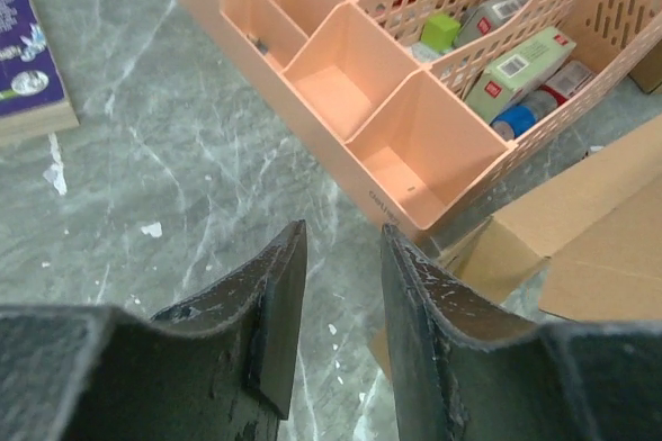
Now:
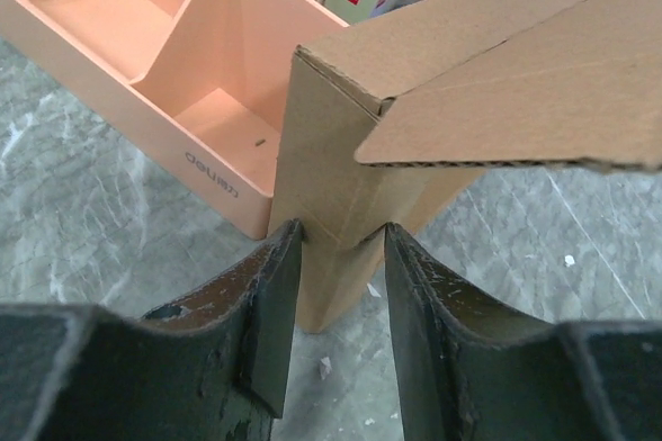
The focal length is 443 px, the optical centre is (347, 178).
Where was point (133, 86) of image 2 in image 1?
[346, 145]
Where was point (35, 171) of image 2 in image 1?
[276, 186]
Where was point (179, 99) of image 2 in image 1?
[365, 151]
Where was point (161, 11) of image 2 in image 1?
[361, 93]
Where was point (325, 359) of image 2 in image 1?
hidden
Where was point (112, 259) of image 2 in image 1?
[315, 249]
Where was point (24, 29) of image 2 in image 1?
[282, 98]
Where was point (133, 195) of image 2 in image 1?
[329, 211]
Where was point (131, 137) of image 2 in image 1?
[331, 173]
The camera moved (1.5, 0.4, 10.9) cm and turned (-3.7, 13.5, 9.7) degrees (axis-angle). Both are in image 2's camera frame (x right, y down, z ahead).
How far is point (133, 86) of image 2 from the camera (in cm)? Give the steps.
In image 1: (346, 145)
Lens distortion: small
With the camera's turn undone = (346, 145) rotated by (3.7, -13.5, -9.7) degrees = (231, 124)
Disparity in x = 231 - 133 = 98 px
Pixels from centre = 231 - 347 = -116 px
Depth = (focal length · move right - pixels from centre · move ahead) / disparity = (443 · 1.5 - (-116) · 10.9) / 98 = (664.5 - (-1264.4)) / 98 = 1928.9 / 98 = 19.7 cm
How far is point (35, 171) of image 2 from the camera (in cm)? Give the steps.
In image 1: (276, 186)
Lens distortion: small
With the camera's turn undone = (276, 186) rotated by (3.7, -13.5, -9.7) degrees = (163, 179)
Disparity in x = 163 - 35 = 128 px
Pixels from centre = 163 - 347 = -184 px
Depth = (focal length · move right - pixels from centre · move ahead) / disparity = (443 · 1.5 - (-184) · 10.9) / 128 = (664.5 - (-2005.6)) / 128 = 2670.1 / 128 = 20.9 cm
